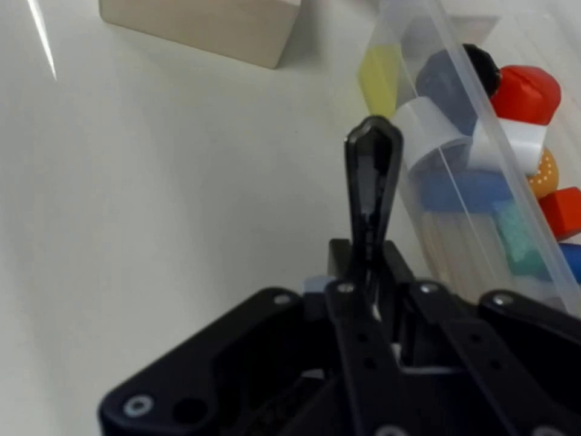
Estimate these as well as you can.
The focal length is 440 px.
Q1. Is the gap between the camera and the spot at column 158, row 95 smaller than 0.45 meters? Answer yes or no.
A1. yes

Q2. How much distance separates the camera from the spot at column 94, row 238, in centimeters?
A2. 25.3

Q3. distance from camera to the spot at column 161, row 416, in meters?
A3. 0.081

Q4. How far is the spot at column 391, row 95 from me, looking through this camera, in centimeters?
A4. 33.2

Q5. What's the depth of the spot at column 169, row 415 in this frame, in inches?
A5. 3.2

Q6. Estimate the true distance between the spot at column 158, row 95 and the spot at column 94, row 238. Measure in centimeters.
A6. 11.1

